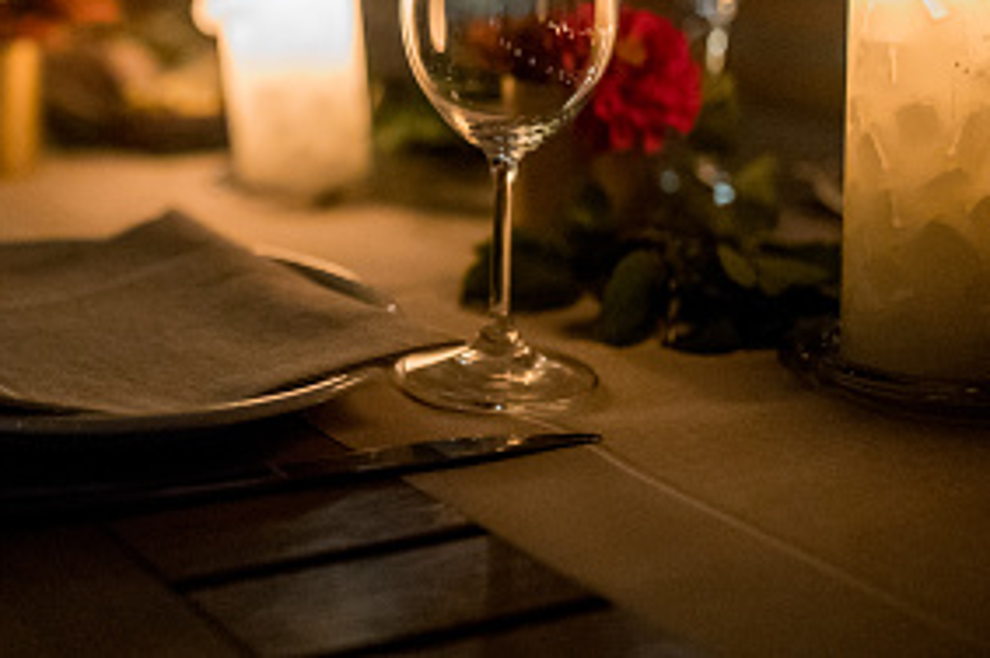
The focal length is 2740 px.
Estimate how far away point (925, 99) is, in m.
1.035
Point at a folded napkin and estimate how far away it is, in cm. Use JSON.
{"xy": [85, 320], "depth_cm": 109.9}
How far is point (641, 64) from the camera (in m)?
1.210
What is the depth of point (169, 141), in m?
1.542
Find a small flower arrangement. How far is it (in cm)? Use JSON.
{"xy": [673, 218], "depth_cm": 118.5}
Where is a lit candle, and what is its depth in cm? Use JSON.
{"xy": [292, 75], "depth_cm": 139.5}
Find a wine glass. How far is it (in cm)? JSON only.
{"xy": [508, 57], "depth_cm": 104.8}
